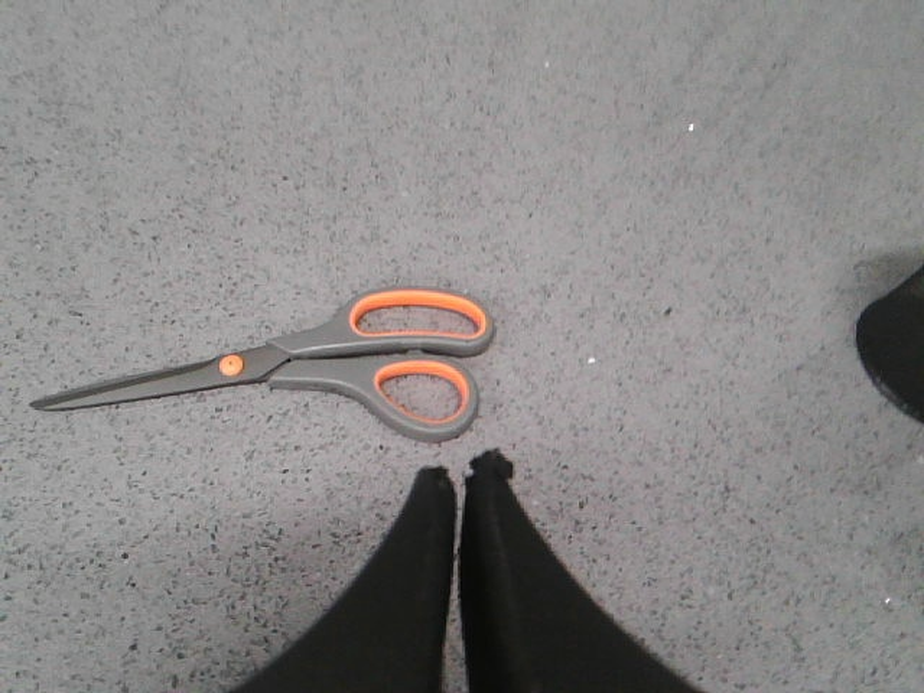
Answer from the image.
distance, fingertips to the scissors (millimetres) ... 217
